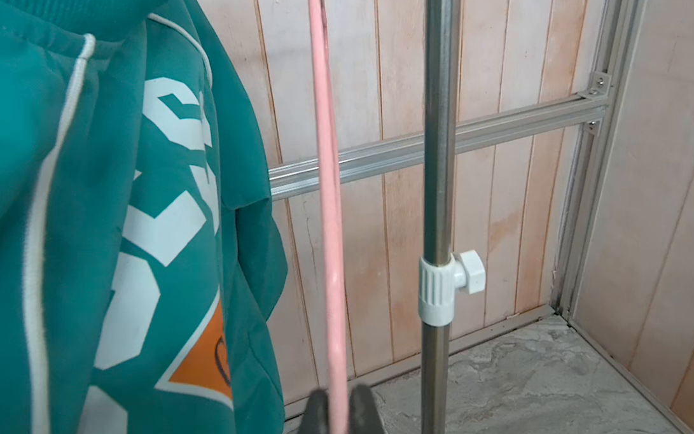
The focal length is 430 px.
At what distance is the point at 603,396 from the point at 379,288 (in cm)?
36.9

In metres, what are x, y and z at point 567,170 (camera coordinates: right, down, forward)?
(0.361, -0.073, 0.698)

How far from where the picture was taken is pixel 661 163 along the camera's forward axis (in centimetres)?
59.5

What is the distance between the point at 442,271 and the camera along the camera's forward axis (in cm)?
30.6

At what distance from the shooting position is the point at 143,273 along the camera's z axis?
0.158 m

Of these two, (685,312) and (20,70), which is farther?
(685,312)

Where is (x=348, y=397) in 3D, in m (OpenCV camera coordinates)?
(0.000, 0.036, 0.097)

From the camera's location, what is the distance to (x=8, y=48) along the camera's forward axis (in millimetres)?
110

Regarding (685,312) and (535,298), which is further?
(535,298)

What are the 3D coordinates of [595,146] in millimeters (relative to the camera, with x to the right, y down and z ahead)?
(384, -105, 655)

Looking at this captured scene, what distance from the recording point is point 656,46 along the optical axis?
554 mm

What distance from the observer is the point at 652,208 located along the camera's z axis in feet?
2.069

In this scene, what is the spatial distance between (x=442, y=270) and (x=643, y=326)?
0.580 metres

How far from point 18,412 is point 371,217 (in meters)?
0.518

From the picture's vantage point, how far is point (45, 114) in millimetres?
113

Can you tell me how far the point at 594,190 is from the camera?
68.6 centimetres

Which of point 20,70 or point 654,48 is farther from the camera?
point 654,48

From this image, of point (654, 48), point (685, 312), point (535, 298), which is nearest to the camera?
point (654, 48)

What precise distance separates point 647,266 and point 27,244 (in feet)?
2.549

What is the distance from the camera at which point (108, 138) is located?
0.145 meters

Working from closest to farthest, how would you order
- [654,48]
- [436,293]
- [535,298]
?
[436,293], [654,48], [535,298]

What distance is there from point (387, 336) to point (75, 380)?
0.632 metres
